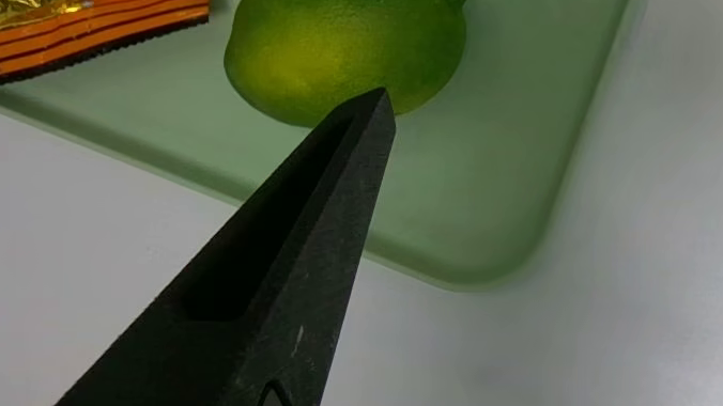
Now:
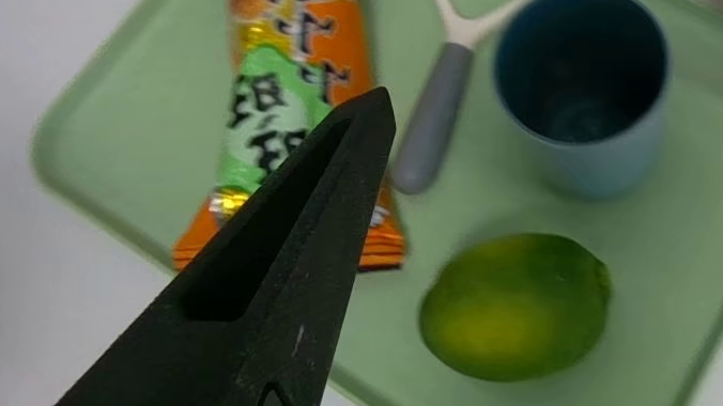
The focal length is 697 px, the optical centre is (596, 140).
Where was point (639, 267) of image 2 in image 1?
out of view
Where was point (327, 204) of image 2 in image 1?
on the gripper
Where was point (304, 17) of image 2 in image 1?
out of view
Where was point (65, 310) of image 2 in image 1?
out of view
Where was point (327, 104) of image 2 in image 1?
out of view
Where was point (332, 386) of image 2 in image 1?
[177, 176]
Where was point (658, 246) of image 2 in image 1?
out of view
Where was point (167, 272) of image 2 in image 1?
out of view
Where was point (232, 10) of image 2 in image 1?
out of view
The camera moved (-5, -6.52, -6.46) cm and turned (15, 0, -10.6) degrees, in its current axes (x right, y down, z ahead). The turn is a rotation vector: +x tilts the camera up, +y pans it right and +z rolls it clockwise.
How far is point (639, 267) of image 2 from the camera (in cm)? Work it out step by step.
In image 1: out of view, so can't triangulate
Estimated depth ≈ 35.4 cm
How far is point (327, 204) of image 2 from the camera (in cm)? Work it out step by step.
In image 1: it moves with the camera, so can't triangulate
Estimated depth ≈ 8.9 cm
